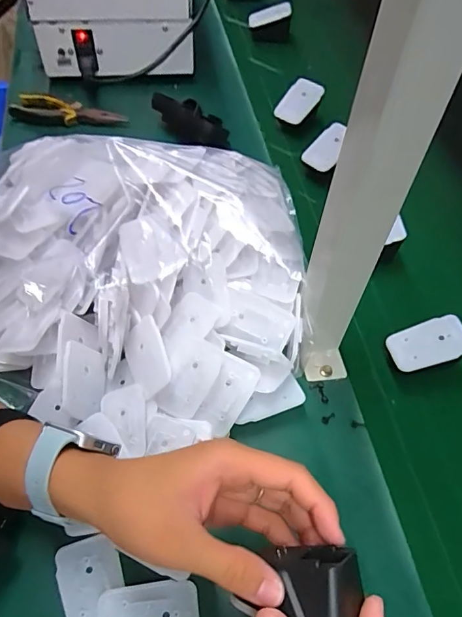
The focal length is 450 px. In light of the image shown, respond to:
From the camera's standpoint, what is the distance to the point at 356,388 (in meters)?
0.420

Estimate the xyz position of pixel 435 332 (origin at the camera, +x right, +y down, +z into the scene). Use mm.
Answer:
(190, 28, 428)

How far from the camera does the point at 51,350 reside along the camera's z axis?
40.1 cm

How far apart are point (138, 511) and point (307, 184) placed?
1.705 feet

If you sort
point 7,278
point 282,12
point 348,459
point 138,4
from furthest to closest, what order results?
point 282,12, point 138,4, point 7,278, point 348,459

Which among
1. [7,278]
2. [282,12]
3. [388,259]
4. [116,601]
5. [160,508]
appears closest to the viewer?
[160,508]

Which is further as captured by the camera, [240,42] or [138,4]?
[240,42]

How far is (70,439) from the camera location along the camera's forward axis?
0.268 metres

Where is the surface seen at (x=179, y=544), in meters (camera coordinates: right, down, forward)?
(-0.027, 0.122, 0.209)

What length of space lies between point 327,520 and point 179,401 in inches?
7.11

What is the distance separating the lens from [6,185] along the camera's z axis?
1.639 feet

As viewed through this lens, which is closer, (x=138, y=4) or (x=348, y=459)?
(x=348, y=459)

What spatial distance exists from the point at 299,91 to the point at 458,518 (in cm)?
59.4

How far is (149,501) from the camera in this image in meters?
0.229

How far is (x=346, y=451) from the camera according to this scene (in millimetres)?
372

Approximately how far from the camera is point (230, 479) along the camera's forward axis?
235 mm

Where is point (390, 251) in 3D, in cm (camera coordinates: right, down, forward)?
(17.3, -5.3, 51.9)

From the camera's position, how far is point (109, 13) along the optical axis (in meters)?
0.700

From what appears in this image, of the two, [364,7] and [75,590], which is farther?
[364,7]

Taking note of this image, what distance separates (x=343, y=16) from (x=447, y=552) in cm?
165.4

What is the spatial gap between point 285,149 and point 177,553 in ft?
2.012

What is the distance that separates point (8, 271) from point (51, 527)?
25.5 cm

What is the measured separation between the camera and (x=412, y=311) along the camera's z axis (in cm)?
47.4
